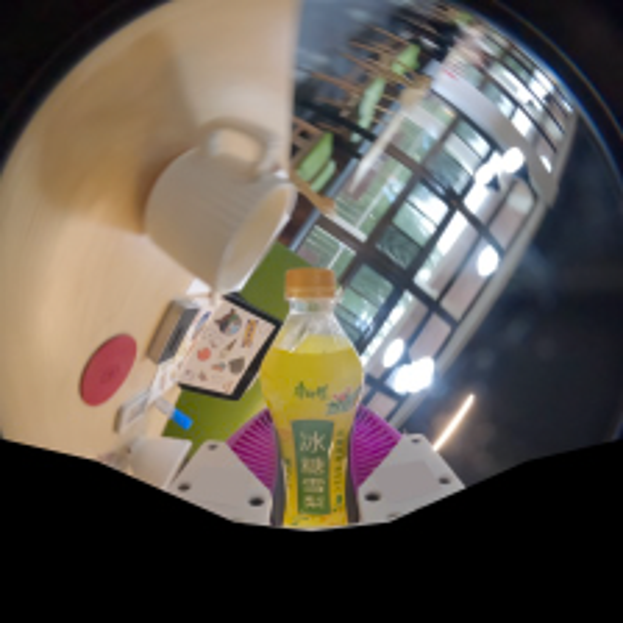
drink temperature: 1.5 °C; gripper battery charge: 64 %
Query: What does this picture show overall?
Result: A gripper holds a bottled yellow drink in an indoor space, with a light wooden table, a white mug and other small items in view.
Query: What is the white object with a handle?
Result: A mug.
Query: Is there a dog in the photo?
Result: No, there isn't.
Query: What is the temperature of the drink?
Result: 1.5 °C
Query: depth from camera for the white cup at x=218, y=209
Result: 0.1 m
